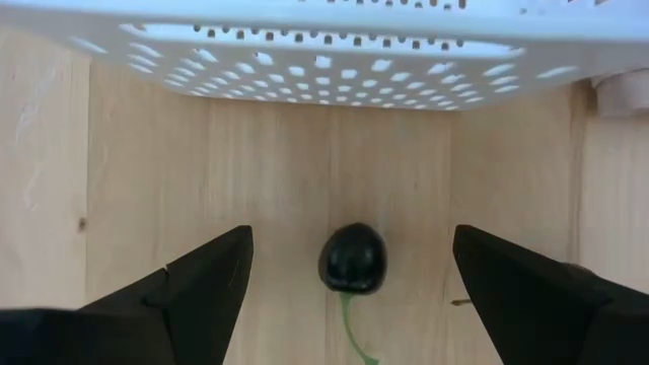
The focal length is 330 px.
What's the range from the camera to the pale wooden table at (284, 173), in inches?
~4.8 inches
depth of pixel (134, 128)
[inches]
~4.8 inches
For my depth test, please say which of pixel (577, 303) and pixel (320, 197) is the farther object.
Pixel (320, 197)
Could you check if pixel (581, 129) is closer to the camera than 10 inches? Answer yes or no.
Yes
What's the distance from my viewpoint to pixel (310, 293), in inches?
~4.8 inches
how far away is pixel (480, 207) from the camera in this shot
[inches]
~4.8 inches
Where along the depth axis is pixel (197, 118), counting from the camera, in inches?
~4.8 inches
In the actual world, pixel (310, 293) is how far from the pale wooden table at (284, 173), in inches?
~1.8 inches
